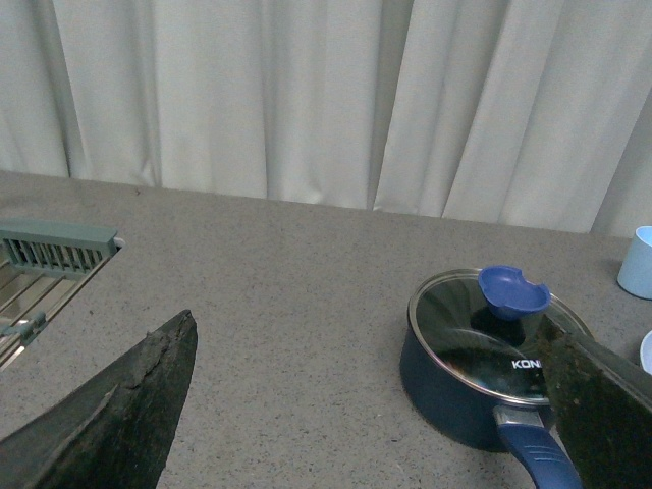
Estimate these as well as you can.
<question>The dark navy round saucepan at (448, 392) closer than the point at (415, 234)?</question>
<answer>Yes</answer>
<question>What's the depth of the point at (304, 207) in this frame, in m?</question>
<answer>0.735m</answer>
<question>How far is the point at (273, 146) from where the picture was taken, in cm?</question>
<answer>71.1cm</answer>
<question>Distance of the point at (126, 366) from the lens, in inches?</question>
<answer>3.0in</answer>
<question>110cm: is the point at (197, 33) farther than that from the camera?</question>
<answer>No</answer>
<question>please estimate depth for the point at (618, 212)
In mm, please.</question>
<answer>720mm</answer>
